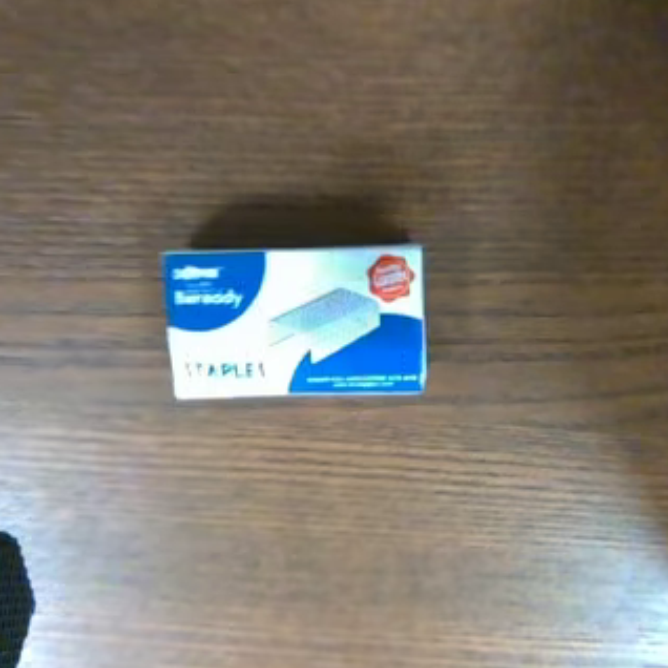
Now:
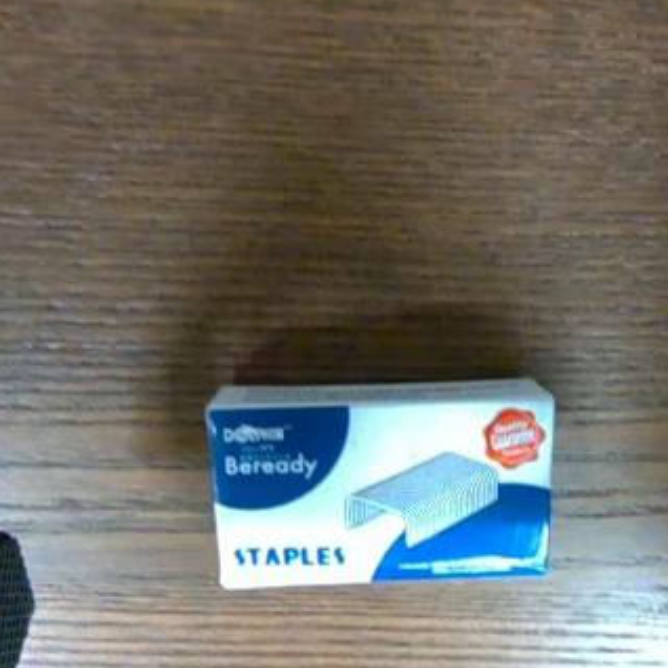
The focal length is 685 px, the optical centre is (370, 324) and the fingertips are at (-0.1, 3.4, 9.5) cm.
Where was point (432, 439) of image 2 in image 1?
[329, 278]
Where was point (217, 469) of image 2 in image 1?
[168, 301]
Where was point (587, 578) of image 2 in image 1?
[473, 414]
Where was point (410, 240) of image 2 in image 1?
[322, 135]
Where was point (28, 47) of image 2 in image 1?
out of view
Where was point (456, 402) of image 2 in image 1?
[347, 249]
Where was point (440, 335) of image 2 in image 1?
[347, 209]
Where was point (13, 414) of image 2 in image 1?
[24, 272]
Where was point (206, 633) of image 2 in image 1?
[173, 450]
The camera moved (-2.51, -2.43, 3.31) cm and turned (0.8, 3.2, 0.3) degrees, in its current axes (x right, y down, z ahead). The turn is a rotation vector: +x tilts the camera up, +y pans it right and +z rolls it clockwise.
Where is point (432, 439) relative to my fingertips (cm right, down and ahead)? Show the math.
In image 1: (329, 278)
Lens distortion: small
With the camera's turn undone = (329, 278) rotated by (-0.8, -3.2, -0.3) degrees = (290, 288)
Parallax in y = 288 - 439 = -151 px
Pixels from centre = 288 - 324 = -36 px
Depth = (focal length · move down - pixels from centre · move ahead) / parallax = (685 · (-2.43) - (-36) · 3.31) / (-151) = (-1664.55 - (-119.16)) / (-151) = -1545.39 / (-151) = 10.2 cm
Right of the camera = (x - centre x) · depth / focal length = (432 - 370) · 10.2 / 685 = 0.9 cm
Down from the camera = (y - centre y) · depth / focal length = (439 - 324) · 10.2 / 685 = 1.7 cm
Offset = (right, down, depth) - fingertips = (0.9, 1.7, 10.2) - (-0.1, 3.4, 9.5) = (1.0, -1.7, 0.7) cm
Between the fingers? maybe
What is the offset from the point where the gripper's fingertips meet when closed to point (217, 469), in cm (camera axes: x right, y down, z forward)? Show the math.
In image 1: (168, 301)
Lens distortion: small
With the camera's turn undone = (168, 301) rotated by (-0.8, -3.2, -0.3) degrees = (126, 311)
Parallax in y = 311 - 469 = -158 px
Pixels from centre = 311 - 324 = -13 px
Depth = (focal length · move down - pixels from centre · move ahead) / parallax = (685 · (-2.43) - (-13) · 3.31) / (-158) = (-1664.55 - (-43.03)) / (-158) = -1621.52 / (-158) = 10.3 cm
Right of the camera = (x - centre x) · depth / focal length = (217 - 370) · 10.3 / 685 = -2.3 cm
Down from the camera = (y - centre y) · depth / focal length = (469 - 324) · 10.3 / 685 = 2.2 cm
Offset = (right, down, depth) - fingertips = (-2.3, 2.2, 10.3) - (-0.1, 3.4, 9.5) = (-2.2, -1.2, 0.8) cm
Between the fingers? maybe
